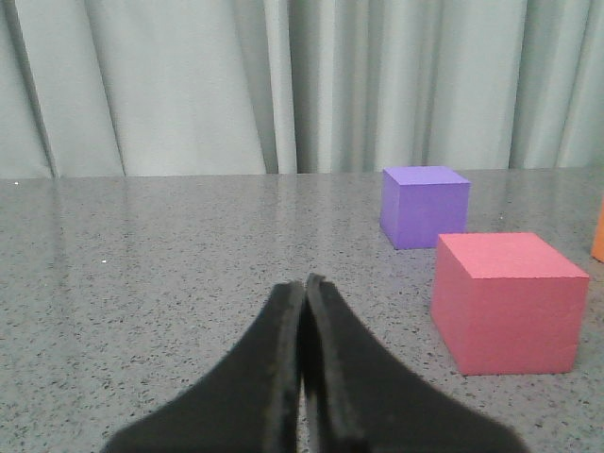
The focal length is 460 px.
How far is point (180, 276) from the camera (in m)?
0.363
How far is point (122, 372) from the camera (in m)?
0.257
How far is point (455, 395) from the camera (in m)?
0.245
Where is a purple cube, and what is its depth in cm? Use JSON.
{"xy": [425, 198], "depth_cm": 39.3}
